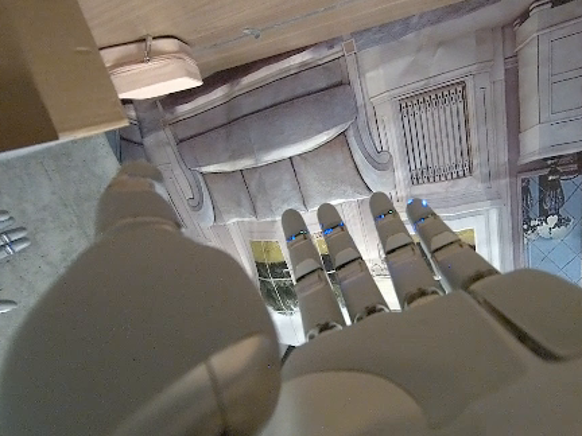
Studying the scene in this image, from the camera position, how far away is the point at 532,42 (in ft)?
1.693

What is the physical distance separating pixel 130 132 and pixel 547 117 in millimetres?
1136

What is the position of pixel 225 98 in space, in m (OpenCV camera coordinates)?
(-0.171, -0.297, 0.868)

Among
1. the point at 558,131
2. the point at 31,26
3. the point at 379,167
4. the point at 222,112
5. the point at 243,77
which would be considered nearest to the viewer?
the point at 31,26

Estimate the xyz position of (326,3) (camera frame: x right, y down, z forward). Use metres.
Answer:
(0.047, -0.246, 0.387)

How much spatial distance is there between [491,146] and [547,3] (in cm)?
23.5

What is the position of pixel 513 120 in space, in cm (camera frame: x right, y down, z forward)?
(46.0, -18.5, 57.1)

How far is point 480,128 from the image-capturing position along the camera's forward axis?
603 millimetres

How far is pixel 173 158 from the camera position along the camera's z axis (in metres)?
1.021

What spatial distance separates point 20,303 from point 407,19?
1172 millimetres

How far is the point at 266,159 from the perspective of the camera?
33.50 inches

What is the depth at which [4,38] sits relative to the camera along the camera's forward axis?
176mm

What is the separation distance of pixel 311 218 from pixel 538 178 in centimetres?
54.7

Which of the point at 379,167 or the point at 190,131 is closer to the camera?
the point at 379,167

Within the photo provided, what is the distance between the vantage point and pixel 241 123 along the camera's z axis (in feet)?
2.826

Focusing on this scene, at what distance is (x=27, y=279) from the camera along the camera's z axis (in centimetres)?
93.5

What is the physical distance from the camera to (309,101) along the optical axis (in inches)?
29.64

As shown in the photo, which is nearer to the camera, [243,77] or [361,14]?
[361,14]

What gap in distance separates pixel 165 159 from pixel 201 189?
0.140 metres

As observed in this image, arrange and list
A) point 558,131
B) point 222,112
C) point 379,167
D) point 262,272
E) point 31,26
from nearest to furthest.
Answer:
1. point 31,26
2. point 558,131
3. point 379,167
4. point 222,112
5. point 262,272

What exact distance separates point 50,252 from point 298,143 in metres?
0.796

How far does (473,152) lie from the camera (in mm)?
624

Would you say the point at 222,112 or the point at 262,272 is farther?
the point at 262,272
